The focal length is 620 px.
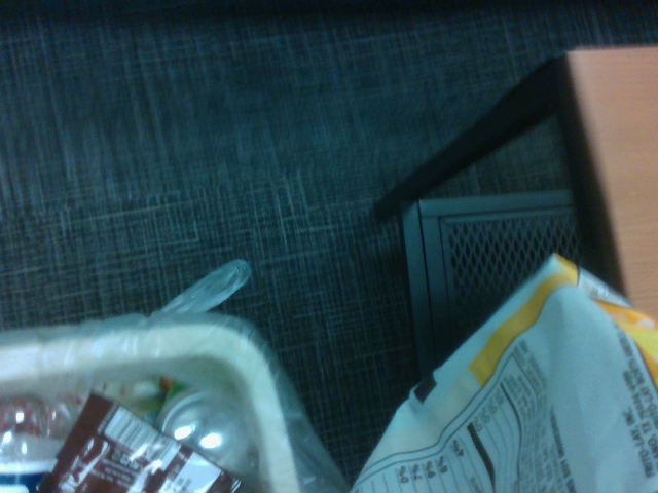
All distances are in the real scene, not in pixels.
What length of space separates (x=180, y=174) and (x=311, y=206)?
0.147m

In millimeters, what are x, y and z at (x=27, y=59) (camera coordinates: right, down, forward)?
(-322, -202, 671)

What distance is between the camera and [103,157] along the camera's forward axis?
669 millimetres

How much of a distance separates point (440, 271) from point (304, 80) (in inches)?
10.63

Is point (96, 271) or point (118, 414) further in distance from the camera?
point (96, 271)

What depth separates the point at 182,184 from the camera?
0.679 meters

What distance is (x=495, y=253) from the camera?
64.2 centimetres

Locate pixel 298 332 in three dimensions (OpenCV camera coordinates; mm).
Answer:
(-33, 93, 682)

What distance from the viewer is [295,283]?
0.687 metres

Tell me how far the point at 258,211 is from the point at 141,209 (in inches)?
4.90

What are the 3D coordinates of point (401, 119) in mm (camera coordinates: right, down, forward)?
(85, -149, 725)

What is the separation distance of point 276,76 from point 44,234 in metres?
0.302

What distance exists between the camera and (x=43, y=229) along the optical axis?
2.143 ft

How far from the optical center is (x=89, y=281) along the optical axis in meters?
0.655

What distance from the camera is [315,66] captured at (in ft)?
2.349

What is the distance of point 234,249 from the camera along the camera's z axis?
2.231 feet

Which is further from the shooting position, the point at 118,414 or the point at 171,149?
the point at 171,149

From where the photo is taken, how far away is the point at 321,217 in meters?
0.699

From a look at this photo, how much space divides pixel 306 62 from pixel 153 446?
1.633ft

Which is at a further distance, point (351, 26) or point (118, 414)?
point (351, 26)

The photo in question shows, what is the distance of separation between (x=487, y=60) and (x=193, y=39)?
344mm
